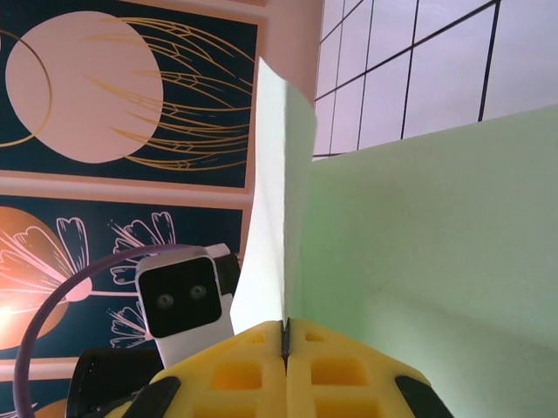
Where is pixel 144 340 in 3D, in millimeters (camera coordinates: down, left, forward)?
(251, 262, 668)

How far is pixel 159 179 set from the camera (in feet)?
2.098

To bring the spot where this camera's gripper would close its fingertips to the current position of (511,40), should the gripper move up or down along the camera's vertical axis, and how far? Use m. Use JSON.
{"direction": "up", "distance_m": 0.146}

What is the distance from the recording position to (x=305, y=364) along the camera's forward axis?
0.068m

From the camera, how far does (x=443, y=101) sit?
283mm

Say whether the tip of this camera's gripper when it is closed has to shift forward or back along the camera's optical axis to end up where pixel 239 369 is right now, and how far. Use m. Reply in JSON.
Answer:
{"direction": "back", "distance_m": 0.022}

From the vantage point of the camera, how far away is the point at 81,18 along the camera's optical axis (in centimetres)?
58.1

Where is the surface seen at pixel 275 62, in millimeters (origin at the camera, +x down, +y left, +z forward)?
(-283, 7, 644)

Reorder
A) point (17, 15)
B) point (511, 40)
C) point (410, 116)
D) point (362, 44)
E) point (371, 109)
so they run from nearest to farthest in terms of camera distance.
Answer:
point (511, 40)
point (410, 116)
point (371, 109)
point (362, 44)
point (17, 15)

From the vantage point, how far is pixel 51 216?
24.24 inches

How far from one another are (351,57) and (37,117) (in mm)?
536

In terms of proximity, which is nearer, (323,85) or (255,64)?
(323,85)

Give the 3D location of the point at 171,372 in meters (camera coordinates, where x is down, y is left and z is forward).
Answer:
(0.031, 0.021, 0.066)

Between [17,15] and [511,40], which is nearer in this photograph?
[511,40]

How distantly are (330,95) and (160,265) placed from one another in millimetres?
444

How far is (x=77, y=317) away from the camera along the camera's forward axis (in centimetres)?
64.0

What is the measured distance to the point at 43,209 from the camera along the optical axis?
612 mm

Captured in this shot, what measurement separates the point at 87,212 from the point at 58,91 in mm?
216

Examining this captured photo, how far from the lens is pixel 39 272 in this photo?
0.623 meters

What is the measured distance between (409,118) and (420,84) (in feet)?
0.106

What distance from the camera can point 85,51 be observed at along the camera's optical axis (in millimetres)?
590

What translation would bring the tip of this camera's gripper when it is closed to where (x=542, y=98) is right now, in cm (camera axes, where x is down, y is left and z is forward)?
(-10.1, -15.1, 10.5)

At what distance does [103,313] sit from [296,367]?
0.691m

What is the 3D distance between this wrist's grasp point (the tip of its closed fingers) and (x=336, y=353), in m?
0.025

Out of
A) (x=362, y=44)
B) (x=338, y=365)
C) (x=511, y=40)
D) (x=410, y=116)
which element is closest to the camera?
(x=338, y=365)

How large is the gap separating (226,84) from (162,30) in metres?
0.142

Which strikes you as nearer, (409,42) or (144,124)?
(409,42)
